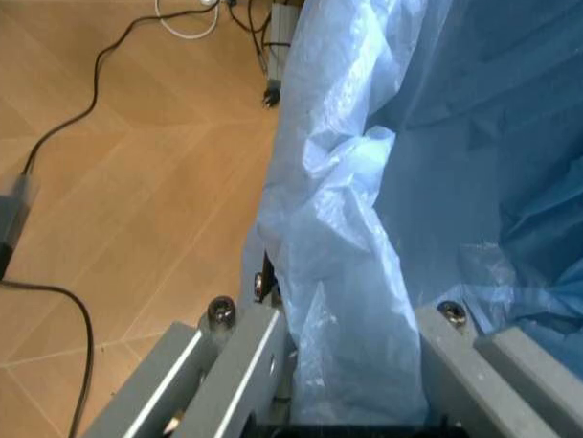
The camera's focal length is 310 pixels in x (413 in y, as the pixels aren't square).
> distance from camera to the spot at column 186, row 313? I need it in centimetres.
62.4 centimetres
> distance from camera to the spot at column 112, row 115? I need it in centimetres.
77.5 centimetres
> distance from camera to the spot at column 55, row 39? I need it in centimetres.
84.2 centimetres
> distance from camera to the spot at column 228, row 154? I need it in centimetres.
77.9 centimetres
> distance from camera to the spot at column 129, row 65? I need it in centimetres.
84.4 centimetres
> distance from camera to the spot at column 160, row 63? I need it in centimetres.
86.0 centimetres
